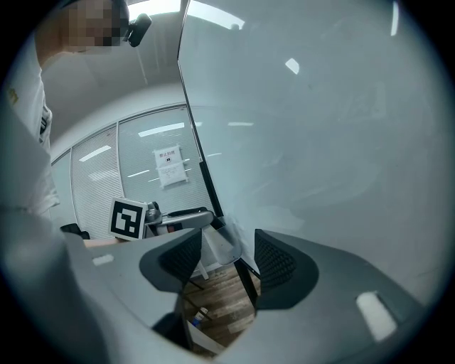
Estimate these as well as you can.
### From where this photo was taken, how far away is the surface at <149, 176>?
1. 217.4 cm
2. 110.6 cm
2

### Ranking the surface at <231, 268> and the surface at <281, 231> by distance from the camera, which comes out farther?
1. the surface at <231, 268>
2. the surface at <281, 231>
1

### Distance of the surface at <281, 231> relative to the surface at <231, 268>?
1. 149.8 cm
2. 242.1 cm
3. 391.3 cm
1

### Depth reading at the surface at <144, 225>?
1. 24.7 cm
2. 44.1 cm
3. 13.9 cm
3

